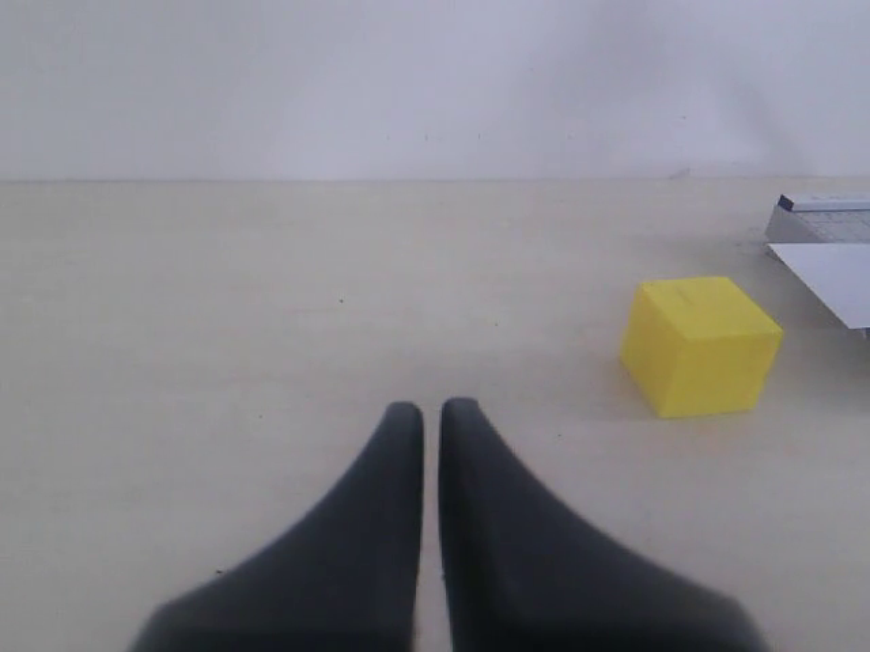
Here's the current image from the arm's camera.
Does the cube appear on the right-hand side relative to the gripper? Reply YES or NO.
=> YES
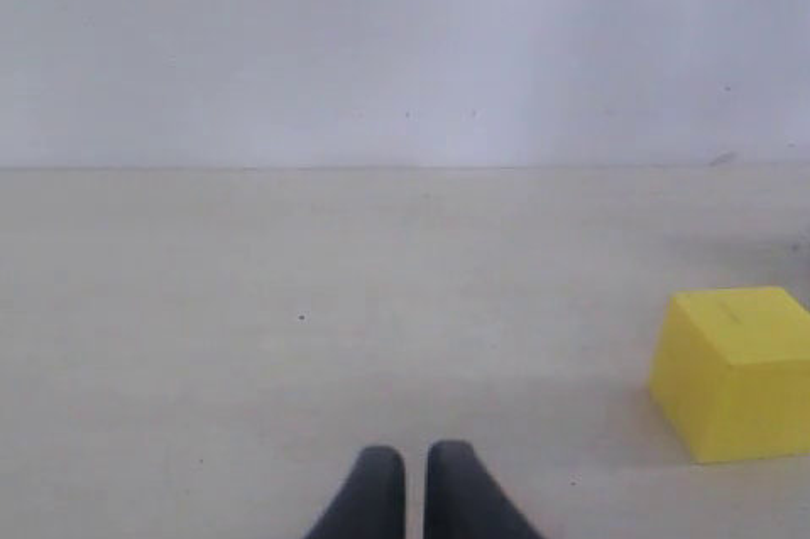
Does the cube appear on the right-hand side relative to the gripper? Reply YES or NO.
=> YES
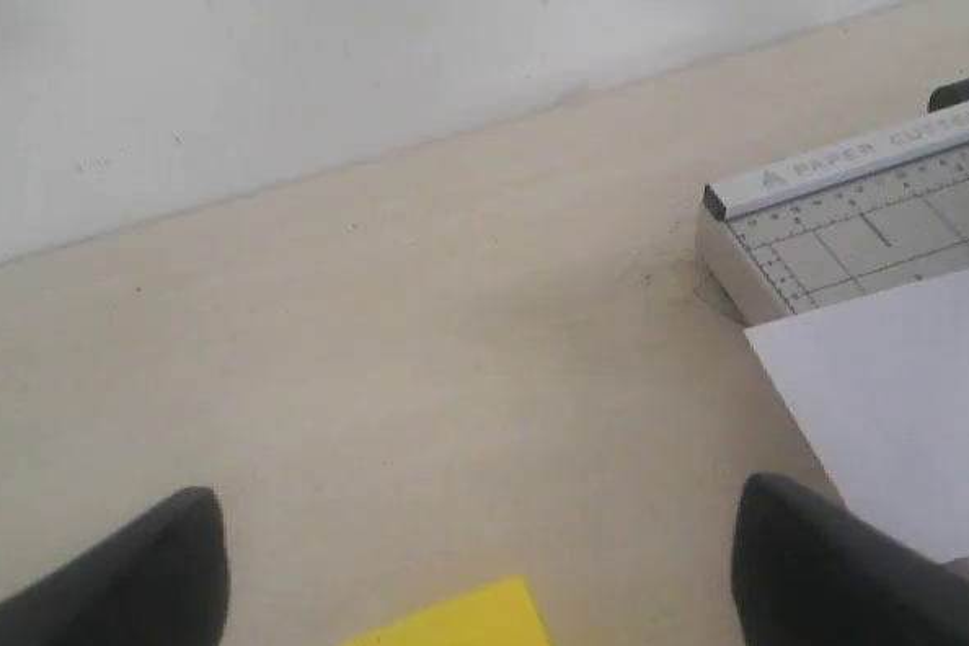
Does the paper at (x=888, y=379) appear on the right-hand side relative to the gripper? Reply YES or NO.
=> YES
